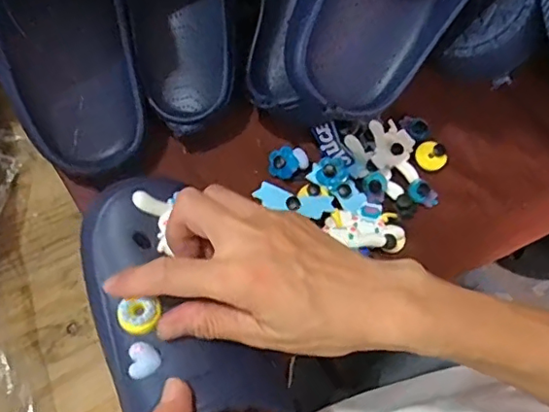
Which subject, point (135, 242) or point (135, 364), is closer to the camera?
point (135, 364)

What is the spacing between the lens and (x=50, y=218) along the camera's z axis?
43.5 centimetres

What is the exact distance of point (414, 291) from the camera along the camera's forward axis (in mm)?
292

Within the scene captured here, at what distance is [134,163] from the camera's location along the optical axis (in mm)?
480

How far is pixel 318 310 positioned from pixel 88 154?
0.230m

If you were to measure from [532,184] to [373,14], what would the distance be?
0.640 feet

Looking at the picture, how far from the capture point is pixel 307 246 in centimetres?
29.6

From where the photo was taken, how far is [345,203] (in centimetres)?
43.0

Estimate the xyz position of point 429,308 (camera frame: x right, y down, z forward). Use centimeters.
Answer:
(8.2, 5.4, 28.8)

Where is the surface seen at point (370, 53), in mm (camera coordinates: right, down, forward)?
(66, -104, 375)

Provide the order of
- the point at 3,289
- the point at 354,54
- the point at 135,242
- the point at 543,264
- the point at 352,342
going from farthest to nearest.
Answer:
the point at 543,264 > the point at 3,289 > the point at 354,54 > the point at 135,242 > the point at 352,342

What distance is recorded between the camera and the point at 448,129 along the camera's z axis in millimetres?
450

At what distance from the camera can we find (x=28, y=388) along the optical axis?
0.384 meters

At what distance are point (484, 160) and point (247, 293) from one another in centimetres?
26.1

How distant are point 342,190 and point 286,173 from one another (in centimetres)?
4.6

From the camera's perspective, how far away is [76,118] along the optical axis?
40.4 centimetres

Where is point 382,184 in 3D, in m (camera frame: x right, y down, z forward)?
(0.085, -0.017, 0.432)

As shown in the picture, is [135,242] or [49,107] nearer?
[135,242]

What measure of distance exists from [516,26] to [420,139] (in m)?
0.120

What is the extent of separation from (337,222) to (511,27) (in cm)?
17.7

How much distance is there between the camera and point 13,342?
0.395m

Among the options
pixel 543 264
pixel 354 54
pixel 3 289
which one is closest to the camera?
pixel 354 54

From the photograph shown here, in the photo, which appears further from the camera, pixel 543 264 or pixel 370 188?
pixel 543 264
